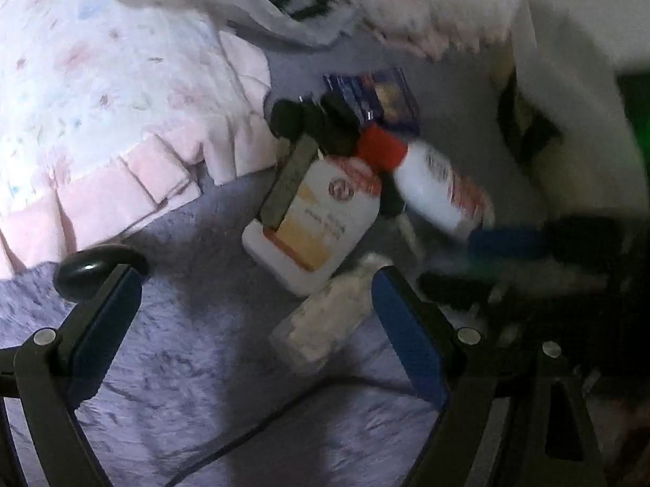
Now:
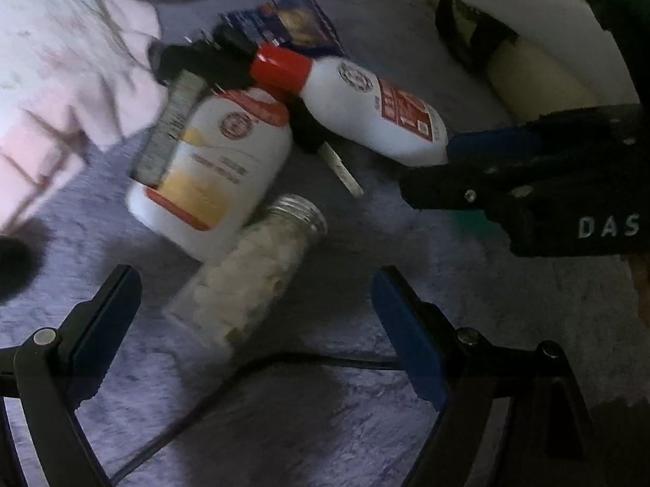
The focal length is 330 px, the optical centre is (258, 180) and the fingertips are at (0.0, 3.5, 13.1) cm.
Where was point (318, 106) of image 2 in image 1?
[405, 185]
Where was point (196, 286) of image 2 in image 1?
[294, 316]
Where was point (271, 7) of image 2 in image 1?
[370, 79]
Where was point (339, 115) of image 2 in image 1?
[418, 196]
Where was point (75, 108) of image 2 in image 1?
[204, 145]
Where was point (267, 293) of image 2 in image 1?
[347, 329]
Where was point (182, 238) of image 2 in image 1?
[289, 274]
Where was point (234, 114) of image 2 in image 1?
[340, 180]
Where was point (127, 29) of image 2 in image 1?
[241, 71]
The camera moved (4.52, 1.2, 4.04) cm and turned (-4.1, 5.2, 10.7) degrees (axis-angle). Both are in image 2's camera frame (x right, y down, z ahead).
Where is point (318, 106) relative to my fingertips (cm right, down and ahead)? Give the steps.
Match in image 1: (405, 185)
Lens distortion: too large to triangulate
Depth ≈ 16.8 cm
Right of the camera ≈ 3.2 cm
Down from the camera ≈ -3.9 cm
From the fingertips = (right, down, depth) - fingertips = (3.2, -3.9, 16.8) - (0.0, 3.5, 13.1) = (3.2, -7.4, 3.7) cm
Between the fingers? no
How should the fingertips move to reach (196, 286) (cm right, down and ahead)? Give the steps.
Match in image 1: (294, 316)
Lens distortion: too large to triangulate
Depth ≈ 12.4 cm
Right of the camera ≈ -2.4 cm
Down from the camera ≈ 4.2 cm
From the fingertips = (right, down, depth) - fingertips = (-2.4, 4.2, 12.4) - (0.0, 3.5, 13.1) = (-2.4, 0.7, -0.7) cm
Between the fingers? maybe
